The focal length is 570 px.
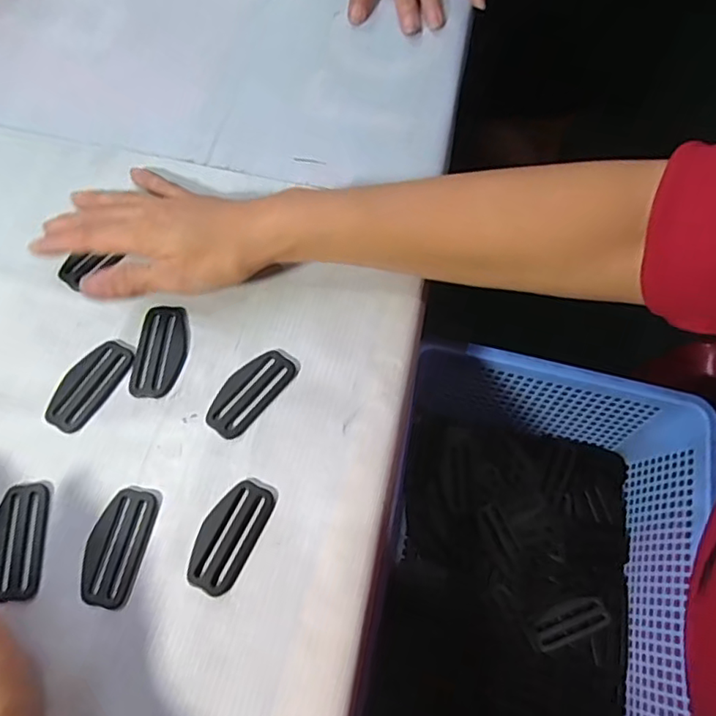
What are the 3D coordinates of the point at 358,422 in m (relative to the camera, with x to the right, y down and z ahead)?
(0.000, 0.037, 0.333)

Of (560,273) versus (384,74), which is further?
(384,74)

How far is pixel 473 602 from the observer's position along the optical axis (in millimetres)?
443

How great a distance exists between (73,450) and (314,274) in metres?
0.177

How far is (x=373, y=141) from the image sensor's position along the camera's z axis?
0.416 meters

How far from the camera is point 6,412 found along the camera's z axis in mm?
336

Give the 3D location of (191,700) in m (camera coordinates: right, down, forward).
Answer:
(-0.081, 0.166, 0.278)

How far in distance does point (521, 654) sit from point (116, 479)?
31.7 centimetres

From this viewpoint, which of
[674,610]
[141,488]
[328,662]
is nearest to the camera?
[328,662]

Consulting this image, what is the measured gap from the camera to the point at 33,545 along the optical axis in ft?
1.009

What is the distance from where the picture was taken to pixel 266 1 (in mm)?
478

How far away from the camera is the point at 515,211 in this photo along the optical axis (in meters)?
0.300

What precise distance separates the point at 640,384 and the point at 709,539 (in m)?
0.113

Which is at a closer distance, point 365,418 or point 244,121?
point 365,418

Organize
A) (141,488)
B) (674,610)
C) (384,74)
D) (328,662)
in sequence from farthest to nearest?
(384,74)
(674,610)
(141,488)
(328,662)

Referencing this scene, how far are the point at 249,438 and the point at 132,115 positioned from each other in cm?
26.3

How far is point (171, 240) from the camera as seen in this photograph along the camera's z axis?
1.074 ft

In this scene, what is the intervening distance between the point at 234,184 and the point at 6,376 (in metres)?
0.193

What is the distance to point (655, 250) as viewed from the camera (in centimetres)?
30.0

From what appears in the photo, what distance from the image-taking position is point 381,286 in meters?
0.370

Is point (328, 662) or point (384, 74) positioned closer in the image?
point (328, 662)

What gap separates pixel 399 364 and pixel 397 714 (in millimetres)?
265

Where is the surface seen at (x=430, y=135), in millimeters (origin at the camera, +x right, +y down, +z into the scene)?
(52, -161, 413)
